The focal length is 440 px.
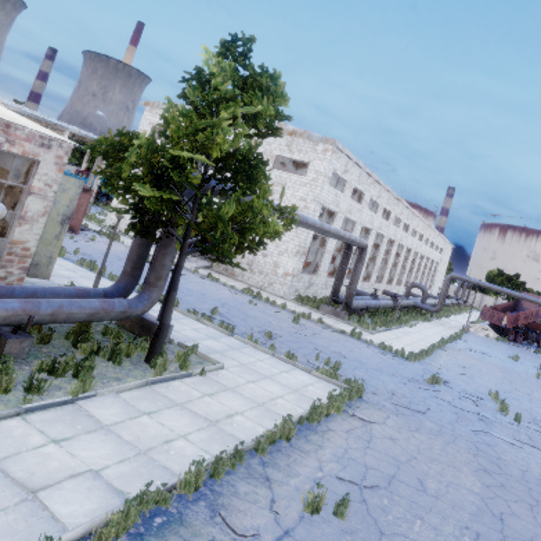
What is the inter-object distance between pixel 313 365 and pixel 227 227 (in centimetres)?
763

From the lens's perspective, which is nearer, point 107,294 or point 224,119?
point 224,119

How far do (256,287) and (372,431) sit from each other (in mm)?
19432

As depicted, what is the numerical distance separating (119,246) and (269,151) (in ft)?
39.9

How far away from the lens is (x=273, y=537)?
7.45 m

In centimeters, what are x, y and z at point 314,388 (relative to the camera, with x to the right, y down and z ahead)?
(150, 363, 1463)

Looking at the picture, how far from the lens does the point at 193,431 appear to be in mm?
9981

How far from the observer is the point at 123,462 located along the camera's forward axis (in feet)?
27.4

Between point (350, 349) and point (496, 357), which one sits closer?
point (350, 349)

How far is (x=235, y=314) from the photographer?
21.6 metres

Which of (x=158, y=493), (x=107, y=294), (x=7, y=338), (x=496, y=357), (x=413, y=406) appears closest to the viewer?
(x=158, y=493)

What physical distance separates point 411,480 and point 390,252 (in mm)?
40801

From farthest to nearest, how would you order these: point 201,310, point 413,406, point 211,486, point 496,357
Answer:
point 496,357
point 201,310
point 413,406
point 211,486

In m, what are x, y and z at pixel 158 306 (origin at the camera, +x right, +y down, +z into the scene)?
(-4.36, 1.30, 19.04)

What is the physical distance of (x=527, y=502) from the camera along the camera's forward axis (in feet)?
35.4

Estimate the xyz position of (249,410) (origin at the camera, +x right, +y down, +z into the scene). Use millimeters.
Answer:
(-410, 3350, 11706)

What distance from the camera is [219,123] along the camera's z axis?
10345 millimetres

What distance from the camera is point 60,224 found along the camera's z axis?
57.0ft

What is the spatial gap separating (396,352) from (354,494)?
1442 cm

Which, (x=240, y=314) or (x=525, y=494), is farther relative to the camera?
(x=240, y=314)

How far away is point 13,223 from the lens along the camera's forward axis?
1337 cm

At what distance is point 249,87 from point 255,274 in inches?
822

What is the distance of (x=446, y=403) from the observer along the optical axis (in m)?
17.1
